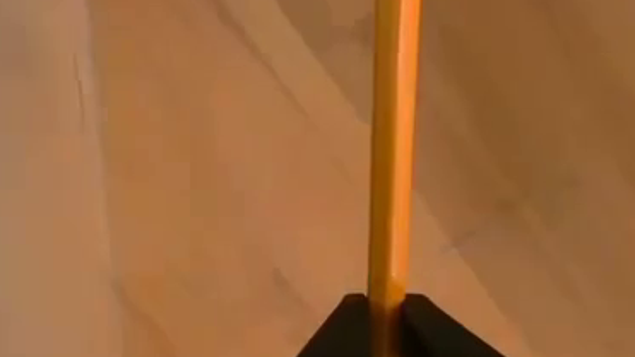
### For this image, determine the depth of pixel [425, 347]. Spell it out.
eight centimetres

### how much further back is pixel [261, 70] compared to the shaft near [391, 260]
Spell it out.
four centimetres

### What's the range from the camera to the orange-yellow pencil near [391, 122]? Spell it out.
nine centimetres

### Straight-line distance, pixel [403, 197] to the shaft near [391, 260]? Spell it out.
one centimetre

